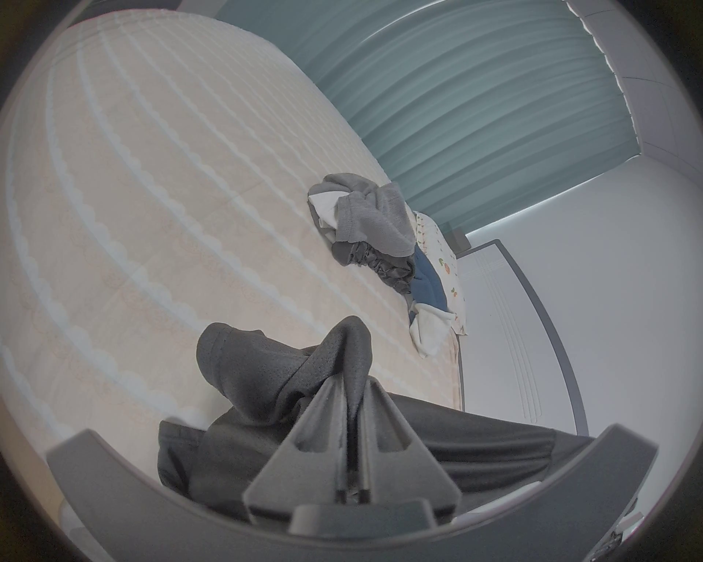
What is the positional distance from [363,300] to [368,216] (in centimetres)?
15.7

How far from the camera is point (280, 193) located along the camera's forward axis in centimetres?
28.8

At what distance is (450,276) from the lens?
0.765 m

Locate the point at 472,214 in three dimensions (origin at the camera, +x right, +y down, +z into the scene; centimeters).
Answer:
(103.3, -56.4, 139.1)

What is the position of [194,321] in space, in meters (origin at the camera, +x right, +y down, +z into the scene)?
(-0.144, 0.038, 0.141)

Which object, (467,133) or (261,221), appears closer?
(261,221)

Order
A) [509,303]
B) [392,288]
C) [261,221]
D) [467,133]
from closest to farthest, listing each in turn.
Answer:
1. [261,221]
2. [392,288]
3. [509,303]
4. [467,133]

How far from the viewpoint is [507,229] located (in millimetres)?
1140

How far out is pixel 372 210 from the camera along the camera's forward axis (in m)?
0.307

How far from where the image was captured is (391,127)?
3.725 ft

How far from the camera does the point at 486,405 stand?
1.701 feet

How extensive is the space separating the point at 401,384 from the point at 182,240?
430 millimetres

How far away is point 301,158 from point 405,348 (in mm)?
504

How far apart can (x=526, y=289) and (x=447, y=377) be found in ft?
1.996

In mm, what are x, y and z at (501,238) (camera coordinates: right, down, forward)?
(1084, -307, 1126)

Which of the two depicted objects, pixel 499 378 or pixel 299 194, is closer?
pixel 299 194

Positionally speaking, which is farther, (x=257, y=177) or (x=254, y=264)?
(x=257, y=177)

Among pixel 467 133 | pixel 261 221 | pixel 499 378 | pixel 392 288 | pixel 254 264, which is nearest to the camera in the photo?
pixel 254 264

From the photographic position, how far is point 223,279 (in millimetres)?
178

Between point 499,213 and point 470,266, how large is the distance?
65.8 cm

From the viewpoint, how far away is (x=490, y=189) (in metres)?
1.203

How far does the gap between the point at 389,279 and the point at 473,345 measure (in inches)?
23.70

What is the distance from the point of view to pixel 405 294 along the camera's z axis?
1.748ft
